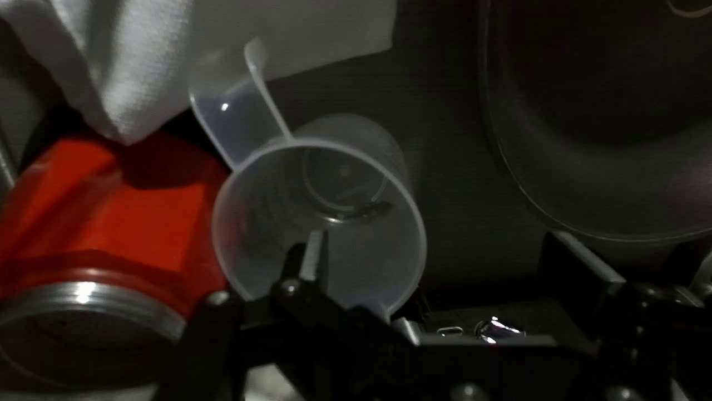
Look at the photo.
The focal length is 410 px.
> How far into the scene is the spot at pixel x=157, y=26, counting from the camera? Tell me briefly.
From the viewpoint of this photo, the spot at pixel x=157, y=26 is 125 mm away.
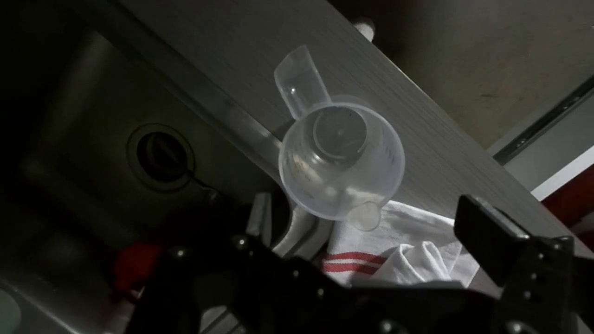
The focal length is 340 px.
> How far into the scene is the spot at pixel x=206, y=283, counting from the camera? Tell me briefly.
From the viewpoint of this photo, the spot at pixel x=206, y=283 is 109 mm away.
